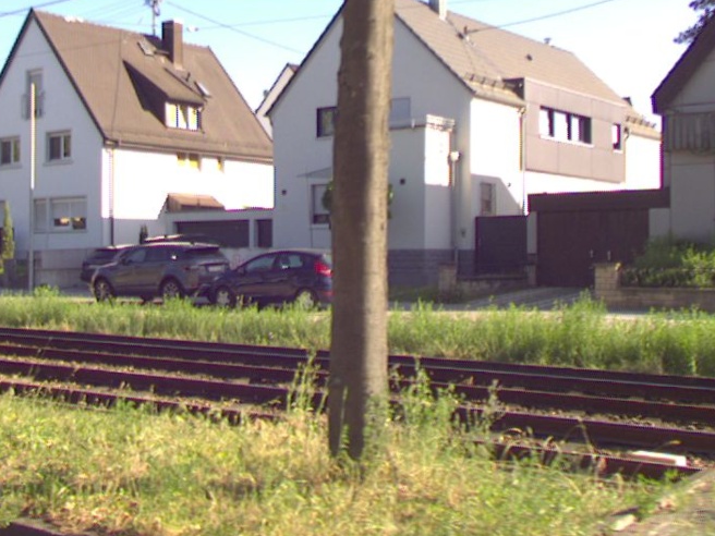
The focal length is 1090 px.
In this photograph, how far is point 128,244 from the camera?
44.7 m

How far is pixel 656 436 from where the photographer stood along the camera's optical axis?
9743mm

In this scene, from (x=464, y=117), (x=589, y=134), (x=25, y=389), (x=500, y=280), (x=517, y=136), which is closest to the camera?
(x=25, y=389)

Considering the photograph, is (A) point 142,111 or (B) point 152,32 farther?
(B) point 152,32

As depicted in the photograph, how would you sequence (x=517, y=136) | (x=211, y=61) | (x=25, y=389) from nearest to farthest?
(x=25, y=389), (x=517, y=136), (x=211, y=61)

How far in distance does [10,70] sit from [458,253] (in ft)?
78.4

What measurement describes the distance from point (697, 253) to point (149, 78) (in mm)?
28913

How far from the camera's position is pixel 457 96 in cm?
3425

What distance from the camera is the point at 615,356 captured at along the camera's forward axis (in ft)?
45.6

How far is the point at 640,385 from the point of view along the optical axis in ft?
41.9

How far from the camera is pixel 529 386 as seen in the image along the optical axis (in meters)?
13.6

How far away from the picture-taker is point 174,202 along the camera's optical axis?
155 ft

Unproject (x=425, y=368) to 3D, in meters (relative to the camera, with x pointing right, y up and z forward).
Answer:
(0.84, -1.27, 14.38)

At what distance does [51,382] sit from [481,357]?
552cm

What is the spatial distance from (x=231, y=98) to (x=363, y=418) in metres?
45.2

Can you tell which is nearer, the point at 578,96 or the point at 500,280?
the point at 500,280

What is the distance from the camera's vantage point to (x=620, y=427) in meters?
10.3

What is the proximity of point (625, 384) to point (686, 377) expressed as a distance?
78 centimetres

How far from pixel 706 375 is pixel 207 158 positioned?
122 feet

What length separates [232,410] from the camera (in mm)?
11170

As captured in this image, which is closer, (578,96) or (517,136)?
(517,136)

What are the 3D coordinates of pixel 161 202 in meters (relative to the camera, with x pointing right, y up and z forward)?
(-8.51, 2.78, 46.29)

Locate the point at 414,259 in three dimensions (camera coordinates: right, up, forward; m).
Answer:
(1.62, 0.26, 32.99)
